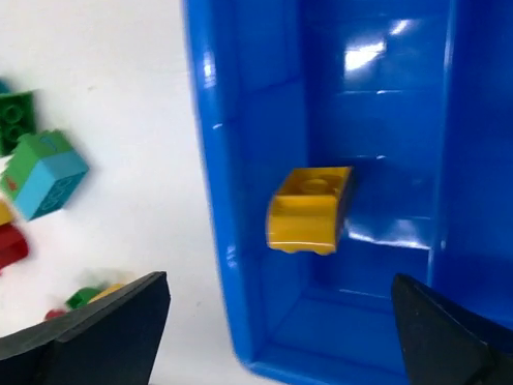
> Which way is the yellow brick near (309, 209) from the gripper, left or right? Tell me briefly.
I'm going with right.
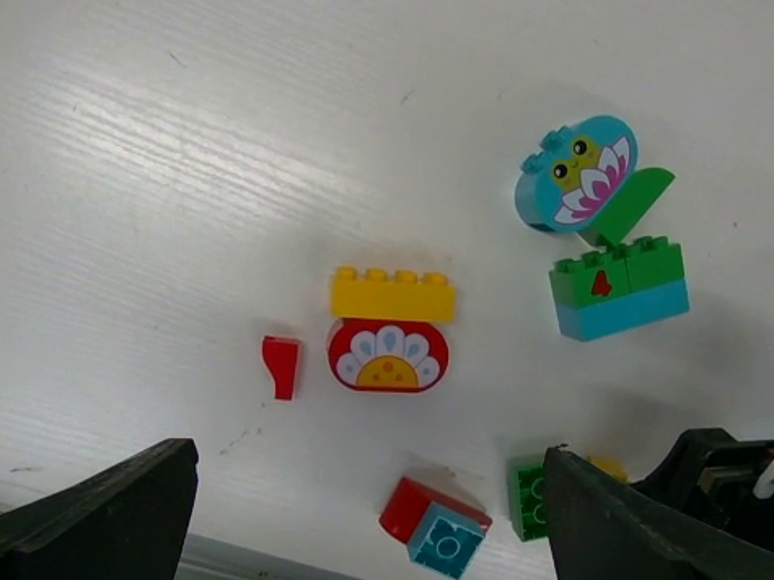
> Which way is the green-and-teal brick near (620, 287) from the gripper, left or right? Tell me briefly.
I'm going with right.
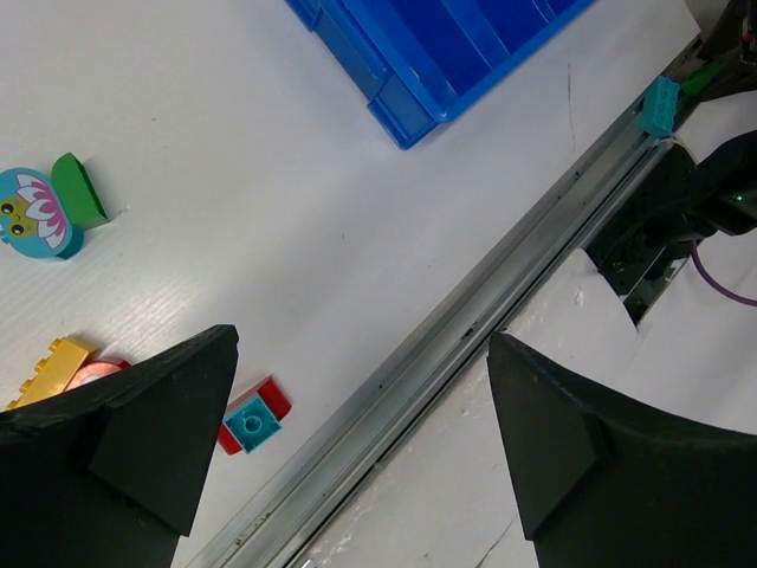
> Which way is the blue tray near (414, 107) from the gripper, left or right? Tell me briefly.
I'm going with right.
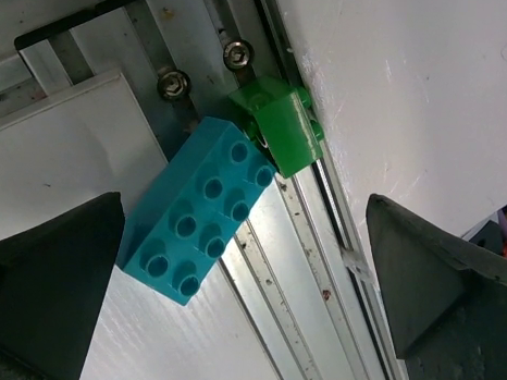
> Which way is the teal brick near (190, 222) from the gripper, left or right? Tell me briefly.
I'm going with left.
